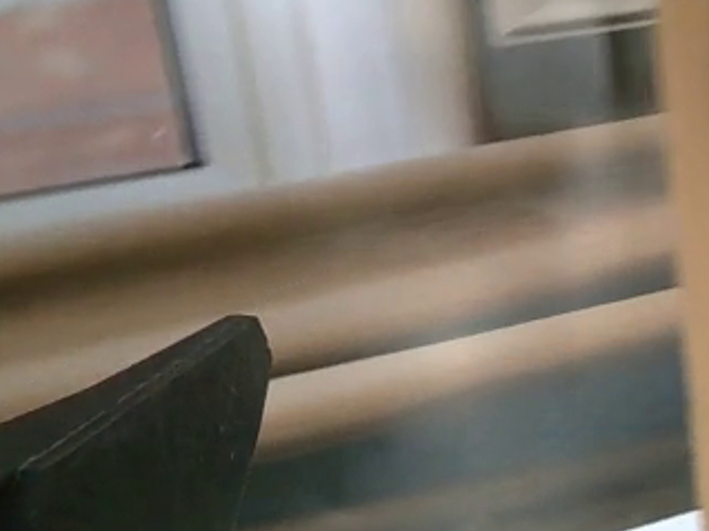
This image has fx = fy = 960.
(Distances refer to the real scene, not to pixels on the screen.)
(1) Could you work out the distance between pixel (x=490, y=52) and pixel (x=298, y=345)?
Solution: 0.080 m
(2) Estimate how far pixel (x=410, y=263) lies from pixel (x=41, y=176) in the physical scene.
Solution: 0.079 m
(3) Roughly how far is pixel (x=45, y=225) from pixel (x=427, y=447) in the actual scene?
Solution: 0.099 m
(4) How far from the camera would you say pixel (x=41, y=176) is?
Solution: 0.213 m
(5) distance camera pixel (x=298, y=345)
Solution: 0.227 m
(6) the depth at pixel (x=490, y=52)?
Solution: 0.213 m
